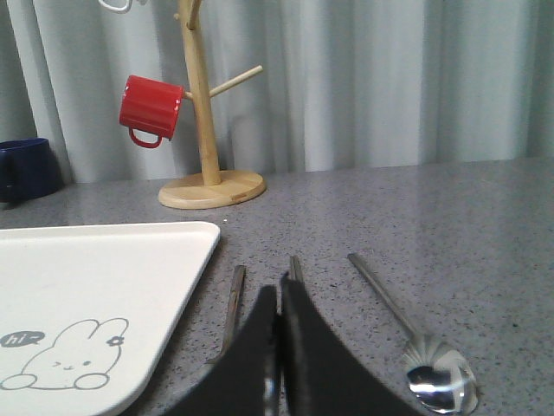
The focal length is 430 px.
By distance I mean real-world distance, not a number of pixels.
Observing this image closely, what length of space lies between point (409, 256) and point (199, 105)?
331 millimetres

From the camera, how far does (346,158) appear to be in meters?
0.684

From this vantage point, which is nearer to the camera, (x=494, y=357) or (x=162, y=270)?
(x=494, y=357)

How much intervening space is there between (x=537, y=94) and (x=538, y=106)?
0.018 m

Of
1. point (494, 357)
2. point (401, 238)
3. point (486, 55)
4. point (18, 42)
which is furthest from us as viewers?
point (18, 42)

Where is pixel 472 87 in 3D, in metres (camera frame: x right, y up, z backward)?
(0.290, 0.161, -0.630)

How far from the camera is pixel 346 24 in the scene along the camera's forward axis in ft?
2.025

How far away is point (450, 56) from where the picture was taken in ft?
2.047

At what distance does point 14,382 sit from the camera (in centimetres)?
26.1

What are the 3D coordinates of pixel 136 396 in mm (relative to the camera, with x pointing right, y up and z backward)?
(-74, -106, -231)

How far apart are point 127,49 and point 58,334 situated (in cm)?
47.4

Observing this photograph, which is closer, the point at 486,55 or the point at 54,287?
the point at 54,287

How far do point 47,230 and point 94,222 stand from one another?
56 mm

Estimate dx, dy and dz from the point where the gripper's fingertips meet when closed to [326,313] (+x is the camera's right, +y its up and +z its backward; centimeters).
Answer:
(3.5, -5.1, -19.1)

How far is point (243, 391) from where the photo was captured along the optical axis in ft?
0.221

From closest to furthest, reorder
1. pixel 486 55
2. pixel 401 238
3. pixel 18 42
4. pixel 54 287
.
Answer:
1. pixel 54 287
2. pixel 401 238
3. pixel 486 55
4. pixel 18 42

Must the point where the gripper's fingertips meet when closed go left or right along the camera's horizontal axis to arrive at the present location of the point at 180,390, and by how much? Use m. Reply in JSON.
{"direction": "left", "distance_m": 0.057}

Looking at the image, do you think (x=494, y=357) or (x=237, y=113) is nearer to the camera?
(x=494, y=357)

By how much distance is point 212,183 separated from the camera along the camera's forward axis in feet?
1.959

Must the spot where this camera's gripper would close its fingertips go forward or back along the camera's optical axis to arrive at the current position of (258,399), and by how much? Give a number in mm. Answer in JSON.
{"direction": "back", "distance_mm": 52}

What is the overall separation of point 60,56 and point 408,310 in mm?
620

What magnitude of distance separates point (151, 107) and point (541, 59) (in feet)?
1.784

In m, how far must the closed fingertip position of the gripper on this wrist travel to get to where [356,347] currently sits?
0.173

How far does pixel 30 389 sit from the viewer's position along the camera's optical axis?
0.254 m

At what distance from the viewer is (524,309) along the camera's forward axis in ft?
0.970

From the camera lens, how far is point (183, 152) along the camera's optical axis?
0.692 m

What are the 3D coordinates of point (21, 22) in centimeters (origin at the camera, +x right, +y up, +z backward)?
(-38.0, 26.4, -64.5)
